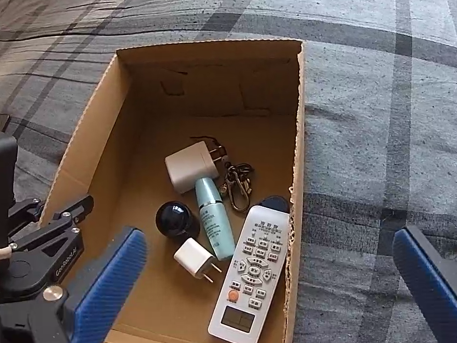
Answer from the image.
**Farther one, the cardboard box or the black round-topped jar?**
The black round-topped jar is farther.

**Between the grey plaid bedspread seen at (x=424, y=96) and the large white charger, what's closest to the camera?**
Going with the large white charger.

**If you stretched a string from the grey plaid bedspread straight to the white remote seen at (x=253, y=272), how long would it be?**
Best guess: 30.7 cm.

